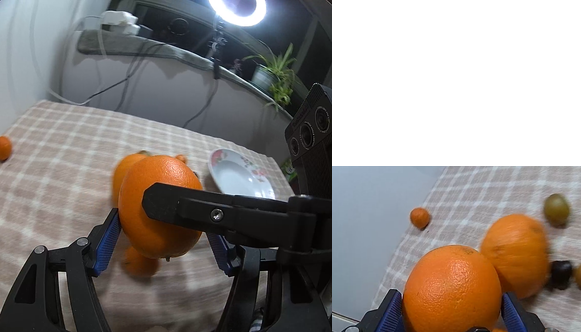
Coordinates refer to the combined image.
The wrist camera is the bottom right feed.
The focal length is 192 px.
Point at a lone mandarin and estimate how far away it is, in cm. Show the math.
Pixel: (420, 218)
Endpoints: (411, 211), (429, 224)
Size in pixels = sqrt((429 - 411)^2 + (224 - 211)^2) = 22 px
True size: about 4.2 cm
Depth = focal length * true size / size in pixels = 192 * 4.2 / 22 = 36.7 cm
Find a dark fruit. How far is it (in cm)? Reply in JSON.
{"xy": [561, 272], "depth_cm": 14.2}
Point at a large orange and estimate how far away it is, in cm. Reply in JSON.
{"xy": [451, 294], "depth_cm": 10.1}
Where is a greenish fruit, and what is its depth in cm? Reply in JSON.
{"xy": [556, 208], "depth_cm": 16.5}
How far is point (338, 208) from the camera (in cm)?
31.9
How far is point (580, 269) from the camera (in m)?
0.128
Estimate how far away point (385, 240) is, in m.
0.389
